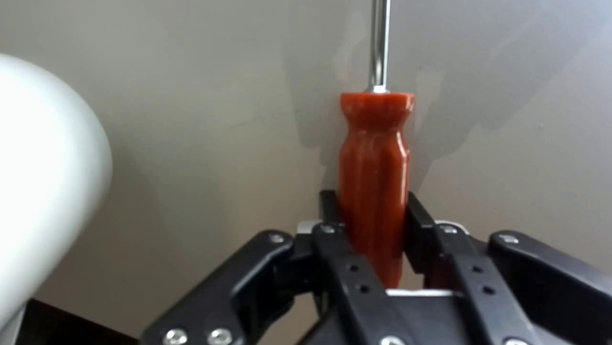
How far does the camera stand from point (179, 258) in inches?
6.92

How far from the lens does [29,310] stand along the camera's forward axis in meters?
0.175

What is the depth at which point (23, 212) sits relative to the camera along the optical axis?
0.084m

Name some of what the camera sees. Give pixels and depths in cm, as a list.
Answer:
- metal shaft (379,46): 14.7 cm
- orange-red handle (374,177): 14.0 cm
- screwdriver (377,136): 13.9 cm

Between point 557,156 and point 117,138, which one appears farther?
point 557,156

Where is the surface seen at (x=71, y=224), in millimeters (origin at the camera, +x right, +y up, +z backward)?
(-75, -16, -111)

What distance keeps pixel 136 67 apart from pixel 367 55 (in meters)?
0.097

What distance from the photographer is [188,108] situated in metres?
0.152

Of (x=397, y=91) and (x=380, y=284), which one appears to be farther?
(x=397, y=91)

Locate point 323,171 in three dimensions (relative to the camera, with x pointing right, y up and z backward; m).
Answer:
(0.008, 0.001, -0.170)

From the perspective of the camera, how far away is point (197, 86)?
15.0 centimetres

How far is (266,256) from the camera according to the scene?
0.357ft

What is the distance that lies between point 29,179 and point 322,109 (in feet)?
0.357

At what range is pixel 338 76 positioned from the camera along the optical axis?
0.156m

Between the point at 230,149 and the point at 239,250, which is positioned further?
the point at 230,149

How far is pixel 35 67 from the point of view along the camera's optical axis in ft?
0.448

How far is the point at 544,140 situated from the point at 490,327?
14.3cm

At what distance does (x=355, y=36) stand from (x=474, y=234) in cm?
12.4
